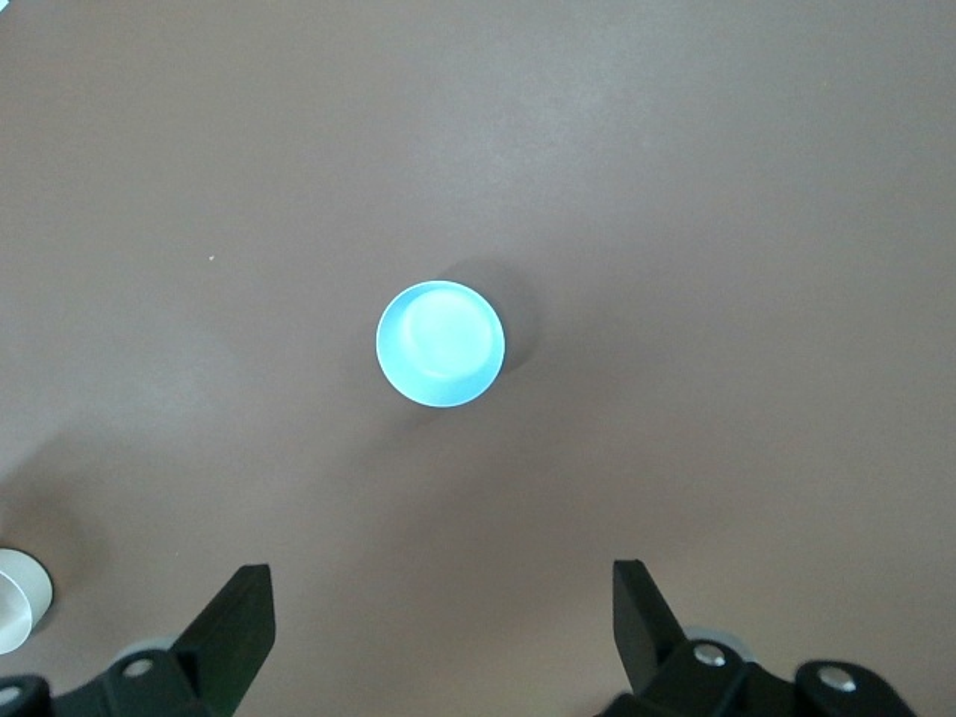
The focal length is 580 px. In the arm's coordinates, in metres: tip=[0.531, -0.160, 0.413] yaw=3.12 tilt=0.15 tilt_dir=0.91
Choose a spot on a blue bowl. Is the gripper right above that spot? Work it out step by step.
Blue bowl: at (439, 339)
Going straight down, the gripper lands at: (503, 326)
Error right in the picture ≈ -0.065 m
Error up in the picture ≈ -0.019 m
Picture right, in the arm's axes = (cos(yaw), sin(yaw)) = (cos(3.12), sin(3.12)) = (-1.000, 0.022)
Picture up, in the arm's axes = (-sin(yaw), cos(yaw)) = (-0.022, -1.000)
Move = error right × picture right + error up × picture up = -0.065 × (-1.000, 0.022) + (-0.019) × (-0.022, -1.000) = (0.065, 0.018) m
Target = tip + move = (0.531, -0.160) + (0.065, 0.018) = (0.596, -0.142) m
Distance to move = √(0.065² + 0.018²) = 0.067 m
Lined up (within 0.02 m)? 0.067 ≥ 0.02, so no
